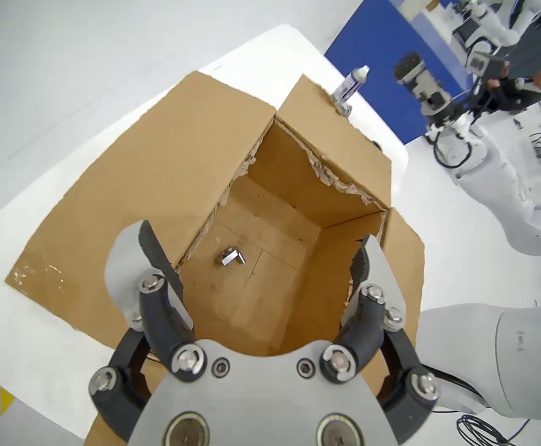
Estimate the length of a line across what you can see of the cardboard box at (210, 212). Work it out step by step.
Actual span ≈ 43.3 cm
Endpoints: (55, 207), (403, 220)
Apparent span = √((403 − 55)² + (220 − 207)²) = 348 px
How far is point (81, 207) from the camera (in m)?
0.17
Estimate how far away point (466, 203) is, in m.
2.27
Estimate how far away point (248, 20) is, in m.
1.47
